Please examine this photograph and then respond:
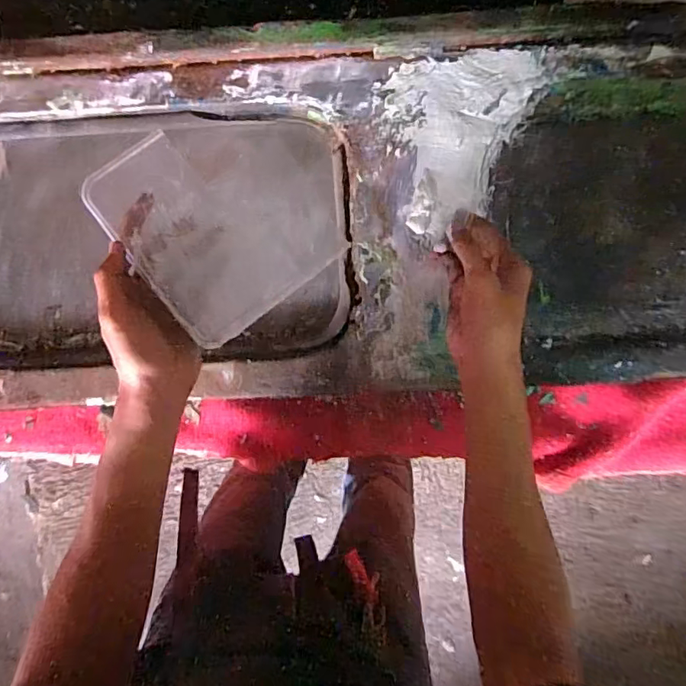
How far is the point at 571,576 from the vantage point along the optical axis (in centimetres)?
139.9

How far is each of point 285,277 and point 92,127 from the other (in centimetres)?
27.5

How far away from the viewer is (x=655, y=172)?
0.544 metres

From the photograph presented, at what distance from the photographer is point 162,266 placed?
0.405 metres

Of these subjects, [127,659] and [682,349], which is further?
[682,349]

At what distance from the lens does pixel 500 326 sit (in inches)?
16.60

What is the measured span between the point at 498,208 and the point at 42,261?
1.638 ft

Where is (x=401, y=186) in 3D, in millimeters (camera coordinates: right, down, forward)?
(60, -164, 526)

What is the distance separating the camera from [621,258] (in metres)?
0.563

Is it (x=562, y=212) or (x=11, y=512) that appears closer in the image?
(x=562, y=212)

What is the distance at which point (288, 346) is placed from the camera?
567 millimetres

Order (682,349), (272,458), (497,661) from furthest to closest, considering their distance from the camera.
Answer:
1. (272,458)
2. (682,349)
3. (497,661)

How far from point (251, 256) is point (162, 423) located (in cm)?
14.8

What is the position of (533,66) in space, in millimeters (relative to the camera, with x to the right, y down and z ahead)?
(192, -280, 502)

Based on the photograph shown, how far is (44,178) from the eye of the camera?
522 millimetres

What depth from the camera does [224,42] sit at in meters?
0.472

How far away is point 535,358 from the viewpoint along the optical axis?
58.0 cm

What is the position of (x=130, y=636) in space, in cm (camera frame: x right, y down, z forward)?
(-15.8, 21.2, 40.3)

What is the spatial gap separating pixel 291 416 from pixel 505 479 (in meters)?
0.280

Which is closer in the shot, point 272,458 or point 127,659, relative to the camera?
point 127,659

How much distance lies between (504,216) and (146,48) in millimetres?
401

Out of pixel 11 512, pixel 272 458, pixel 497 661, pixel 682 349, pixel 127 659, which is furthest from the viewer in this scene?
pixel 11 512

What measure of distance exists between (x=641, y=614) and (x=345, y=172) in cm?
152.5
